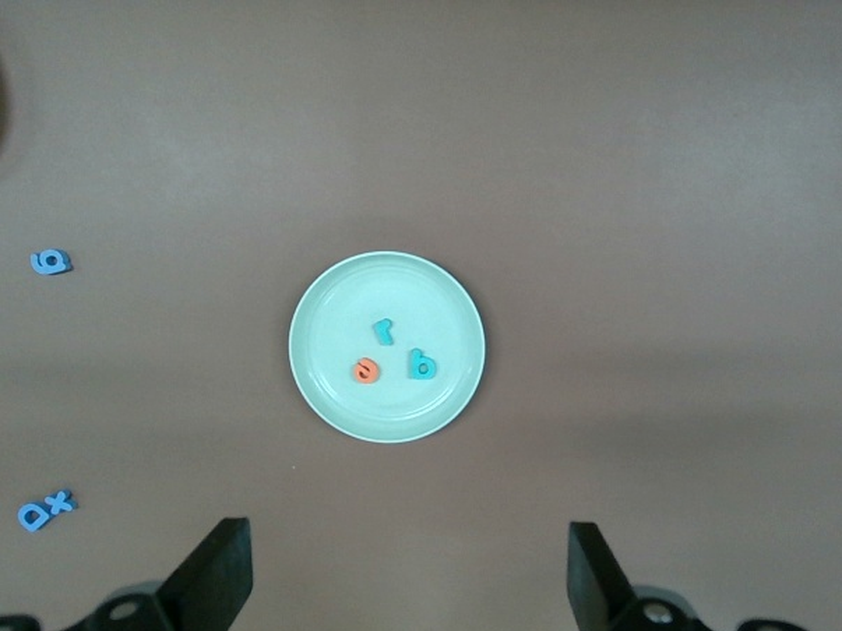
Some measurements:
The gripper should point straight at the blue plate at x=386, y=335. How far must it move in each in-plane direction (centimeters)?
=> left: 5.2 cm, then up: 1.5 cm
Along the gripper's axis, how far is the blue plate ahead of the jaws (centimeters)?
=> 40.5 cm
